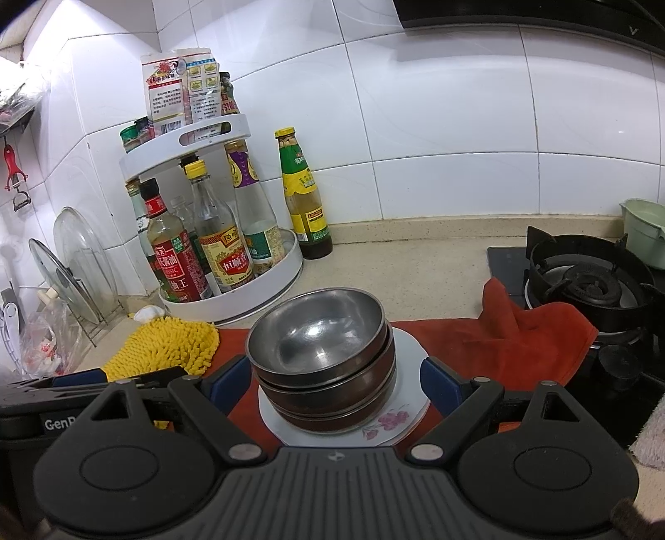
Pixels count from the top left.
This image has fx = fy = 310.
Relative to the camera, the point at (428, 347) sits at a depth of 13.6 inches.
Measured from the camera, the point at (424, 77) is 17.4 inches away.
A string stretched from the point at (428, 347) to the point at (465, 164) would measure 14.3 inches.
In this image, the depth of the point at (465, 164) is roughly 19.9 inches.
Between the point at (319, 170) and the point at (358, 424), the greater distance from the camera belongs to the point at (319, 170).
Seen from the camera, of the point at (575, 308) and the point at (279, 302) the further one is the point at (279, 302).
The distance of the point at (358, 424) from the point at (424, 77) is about 21.4 inches.
